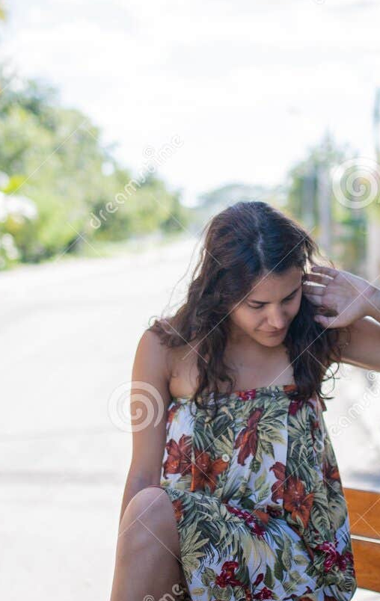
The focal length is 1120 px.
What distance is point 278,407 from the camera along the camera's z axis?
2594 mm

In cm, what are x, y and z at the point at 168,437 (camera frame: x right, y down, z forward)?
(-5, 32, 264)

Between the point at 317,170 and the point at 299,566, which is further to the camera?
the point at 317,170

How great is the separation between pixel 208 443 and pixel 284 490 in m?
0.21

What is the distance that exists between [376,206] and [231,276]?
30.9 metres

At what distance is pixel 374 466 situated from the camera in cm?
827

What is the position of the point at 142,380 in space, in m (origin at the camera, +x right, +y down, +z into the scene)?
(-0.11, 0.19, 2.70)

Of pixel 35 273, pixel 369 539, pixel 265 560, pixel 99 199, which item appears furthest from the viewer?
pixel 99 199

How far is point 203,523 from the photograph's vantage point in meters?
2.31

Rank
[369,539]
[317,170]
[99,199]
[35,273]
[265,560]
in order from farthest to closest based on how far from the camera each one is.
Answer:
[99,199]
[317,170]
[35,273]
[369,539]
[265,560]

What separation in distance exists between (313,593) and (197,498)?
0.36 metres

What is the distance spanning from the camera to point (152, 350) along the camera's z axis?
2704 mm

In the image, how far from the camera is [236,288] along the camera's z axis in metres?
2.67

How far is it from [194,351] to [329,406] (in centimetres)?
909

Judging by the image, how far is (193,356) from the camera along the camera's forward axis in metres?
2.68

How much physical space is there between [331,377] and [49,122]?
64.5 metres

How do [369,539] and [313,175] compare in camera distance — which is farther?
[313,175]

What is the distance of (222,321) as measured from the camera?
2.70 metres

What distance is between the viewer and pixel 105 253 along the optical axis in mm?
67453

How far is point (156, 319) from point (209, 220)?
282 mm

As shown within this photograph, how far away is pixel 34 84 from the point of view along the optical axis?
66025mm

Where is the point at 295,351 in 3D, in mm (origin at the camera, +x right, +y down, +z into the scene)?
(259, 125, 2714)
